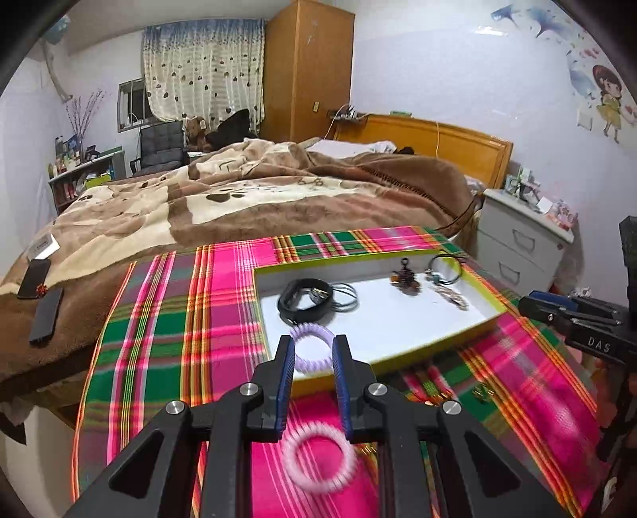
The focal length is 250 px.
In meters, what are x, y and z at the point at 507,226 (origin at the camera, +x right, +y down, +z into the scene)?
(0.711, -0.192, 0.690)

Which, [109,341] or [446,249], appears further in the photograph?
[446,249]

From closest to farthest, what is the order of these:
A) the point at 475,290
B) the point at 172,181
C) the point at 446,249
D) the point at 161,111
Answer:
the point at 475,290 → the point at 446,249 → the point at 172,181 → the point at 161,111

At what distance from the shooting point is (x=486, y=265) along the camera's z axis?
2.625 feet

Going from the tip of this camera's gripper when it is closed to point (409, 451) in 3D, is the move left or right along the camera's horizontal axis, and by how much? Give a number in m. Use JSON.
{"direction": "right", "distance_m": 0.025}

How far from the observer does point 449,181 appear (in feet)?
2.556

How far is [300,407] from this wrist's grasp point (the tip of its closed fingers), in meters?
0.083

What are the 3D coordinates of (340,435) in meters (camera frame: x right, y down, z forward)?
(0.018, 0.114, 0.152)

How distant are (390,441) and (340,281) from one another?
0.865 feet

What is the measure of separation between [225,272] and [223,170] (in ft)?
3.273

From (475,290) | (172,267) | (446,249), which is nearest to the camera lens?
(475,290)

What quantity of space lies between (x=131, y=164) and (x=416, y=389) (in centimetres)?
256.7

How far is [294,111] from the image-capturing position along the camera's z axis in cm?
162.7

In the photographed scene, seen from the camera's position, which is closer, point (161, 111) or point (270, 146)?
point (270, 146)

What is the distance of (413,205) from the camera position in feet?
2.581

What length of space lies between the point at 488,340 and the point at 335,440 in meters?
0.219

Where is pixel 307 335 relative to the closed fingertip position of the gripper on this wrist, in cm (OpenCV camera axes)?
(-0.8, 2.1, 10.7)

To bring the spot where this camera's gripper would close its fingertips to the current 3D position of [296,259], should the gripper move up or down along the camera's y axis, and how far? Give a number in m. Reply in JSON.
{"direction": "up", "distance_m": 0.063}

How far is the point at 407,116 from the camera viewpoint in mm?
1326

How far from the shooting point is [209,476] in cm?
4.0

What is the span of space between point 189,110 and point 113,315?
8.172ft

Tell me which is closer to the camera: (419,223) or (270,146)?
(419,223)

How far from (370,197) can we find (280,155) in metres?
0.635

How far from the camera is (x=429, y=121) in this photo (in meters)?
1.155

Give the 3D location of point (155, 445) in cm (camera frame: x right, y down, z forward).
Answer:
(-4.8, 5.0, 4.9)

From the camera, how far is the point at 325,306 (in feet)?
0.825

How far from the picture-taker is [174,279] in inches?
11.77
